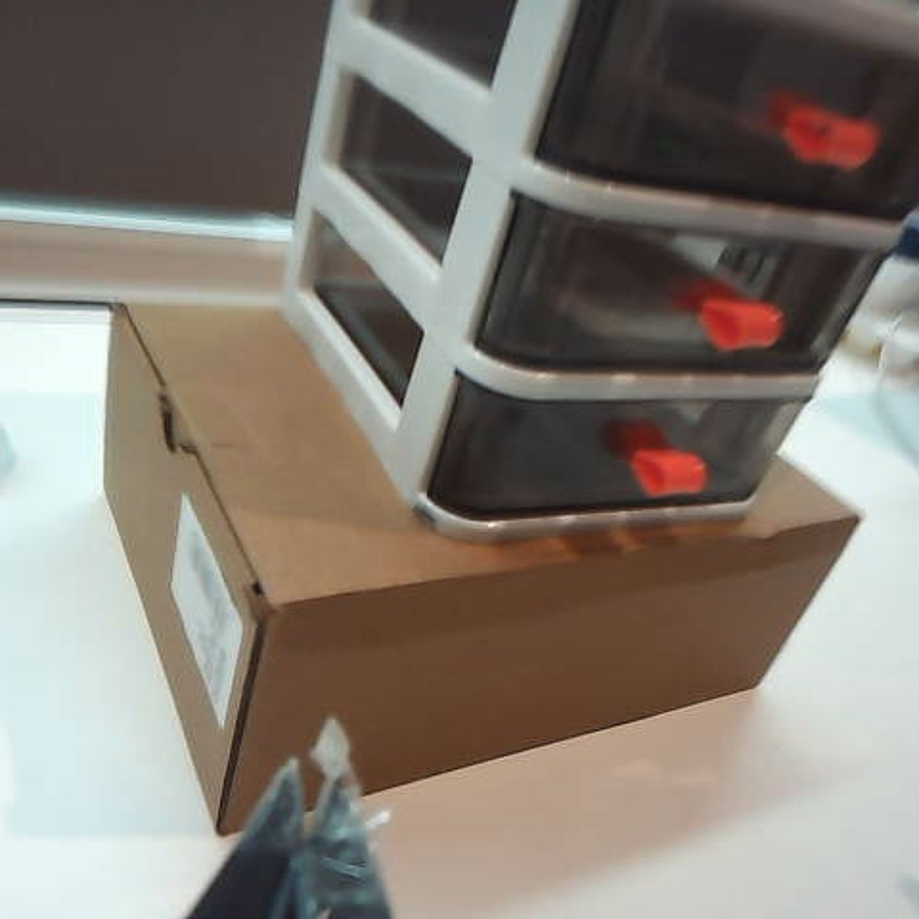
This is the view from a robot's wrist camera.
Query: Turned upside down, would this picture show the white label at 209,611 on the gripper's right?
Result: yes
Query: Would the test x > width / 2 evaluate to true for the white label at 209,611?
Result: no
